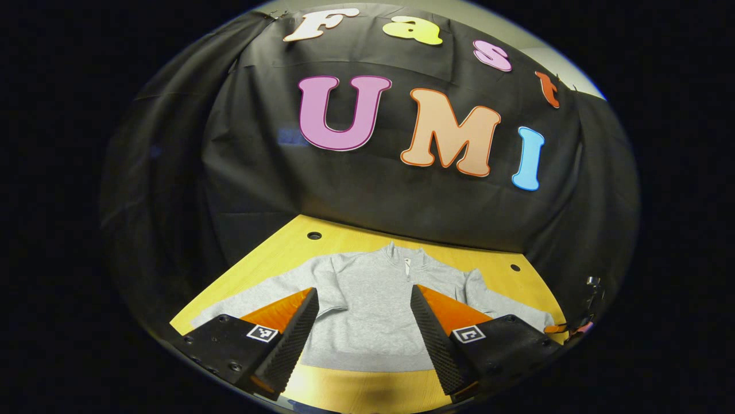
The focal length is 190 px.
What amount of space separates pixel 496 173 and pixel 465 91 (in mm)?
347

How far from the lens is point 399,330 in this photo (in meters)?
0.315

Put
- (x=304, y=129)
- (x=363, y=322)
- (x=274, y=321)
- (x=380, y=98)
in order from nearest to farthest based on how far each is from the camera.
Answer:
(x=274, y=321)
(x=363, y=322)
(x=380, y=98)
(x=304, y=129)

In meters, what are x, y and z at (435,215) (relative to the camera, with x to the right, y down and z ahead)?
(0.248, 0.015, 0.638)

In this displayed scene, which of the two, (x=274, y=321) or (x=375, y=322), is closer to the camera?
(x=274, y=321)

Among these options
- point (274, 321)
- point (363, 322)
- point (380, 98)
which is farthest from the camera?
point (380, 98)

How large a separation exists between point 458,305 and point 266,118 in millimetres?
782

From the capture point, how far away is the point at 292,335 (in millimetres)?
75

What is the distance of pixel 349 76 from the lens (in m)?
0.451

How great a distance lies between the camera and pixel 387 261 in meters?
0.551

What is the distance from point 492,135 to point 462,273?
1.773ft

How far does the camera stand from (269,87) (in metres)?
0.465

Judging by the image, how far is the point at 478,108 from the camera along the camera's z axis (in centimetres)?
43.9

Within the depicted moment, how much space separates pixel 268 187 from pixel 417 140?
1.970 ft

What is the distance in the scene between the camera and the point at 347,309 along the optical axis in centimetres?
36.2

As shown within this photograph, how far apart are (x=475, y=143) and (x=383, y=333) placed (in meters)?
0.667

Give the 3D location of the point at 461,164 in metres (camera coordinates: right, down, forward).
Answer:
(0.317, -0.179, 0.542)

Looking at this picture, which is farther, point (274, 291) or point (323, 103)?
point (323, 103)

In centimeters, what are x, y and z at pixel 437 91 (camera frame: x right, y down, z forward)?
(22.4, -43.7, 44.0)

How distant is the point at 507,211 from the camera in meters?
0.567

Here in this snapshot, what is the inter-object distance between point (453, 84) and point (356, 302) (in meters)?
0.787

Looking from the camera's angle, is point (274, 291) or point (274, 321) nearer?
point (274, 321)

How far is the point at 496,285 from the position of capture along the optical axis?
0.451 meters
